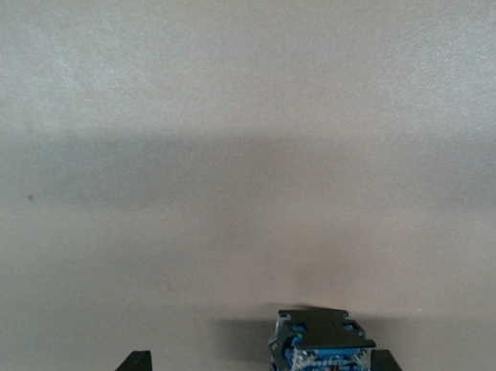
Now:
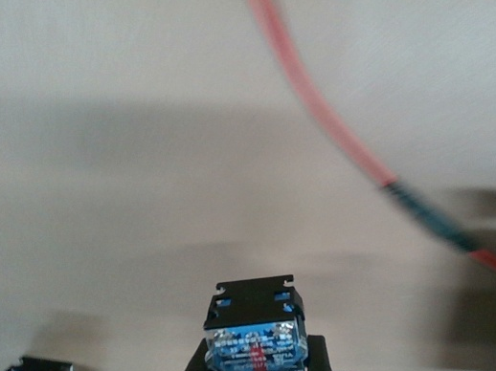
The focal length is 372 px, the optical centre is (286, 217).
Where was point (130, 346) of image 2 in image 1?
out of view
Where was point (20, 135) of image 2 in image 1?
[388, 304]
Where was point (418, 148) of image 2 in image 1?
out of view
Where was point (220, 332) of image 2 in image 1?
moved
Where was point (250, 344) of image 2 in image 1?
moved
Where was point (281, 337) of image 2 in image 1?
moved
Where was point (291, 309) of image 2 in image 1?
moved
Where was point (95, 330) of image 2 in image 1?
out of view
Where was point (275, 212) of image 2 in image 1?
out of view
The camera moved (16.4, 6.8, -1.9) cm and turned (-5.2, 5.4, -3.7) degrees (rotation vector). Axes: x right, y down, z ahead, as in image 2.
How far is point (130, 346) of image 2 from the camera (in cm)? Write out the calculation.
Same point in image 1: out of view, so can't triangulate
Depth by eye ≈ 23.2 cm
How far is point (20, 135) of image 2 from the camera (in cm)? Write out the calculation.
Same point in image 1: (388, 304)
Lens distortion: small
With the camera's turn undone = (388, 304) rotated by (5.2, -5.4, 3.7) degrees = (345, 273)
Parallax in x = 345 − 20 = 325 px
Pixels from centre = 345 − 286 = 59 px
Depth = (focal length × move right − pixels from centre × move ahead) ÷ parallax = (372 × 16.4 − 59 × (-1.9)) ÷ 325 = (6100.8 − (-112.1)) ÷ 325 = 6212.9 ÷ 325 = 19.1 cm
